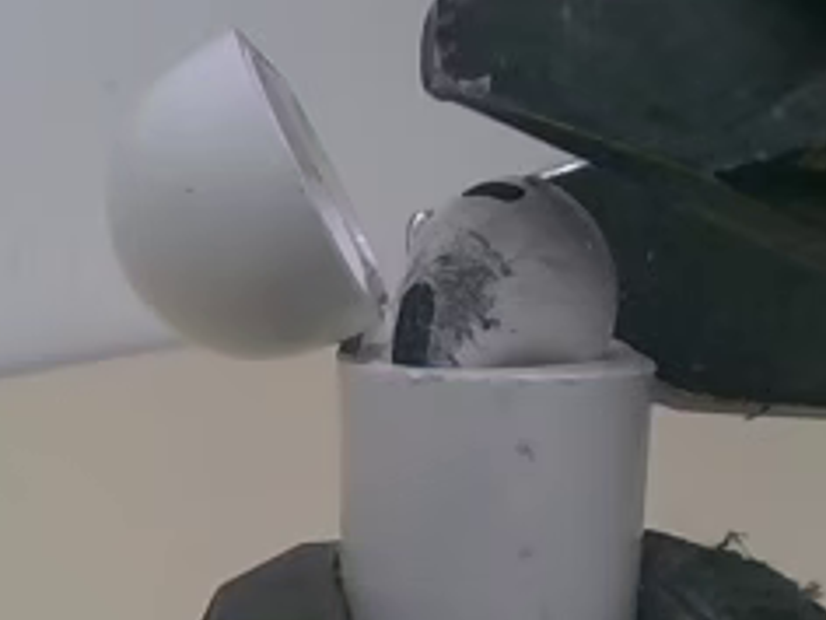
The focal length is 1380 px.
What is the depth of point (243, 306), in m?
0.087
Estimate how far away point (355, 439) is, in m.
0.085
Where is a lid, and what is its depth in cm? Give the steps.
Position in the image: (243, 246)
Endpoints: (155, 82), (298, 347)
Size in pixels = sqrt((298 - 155)^2 + (347 - 82)^2) = 301 px
Real size ≈ 1.9 cm
Depth = focal length * real size / size in pixels = 1380 * 1.9 / 301 = 8.7 cm
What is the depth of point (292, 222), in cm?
8.3
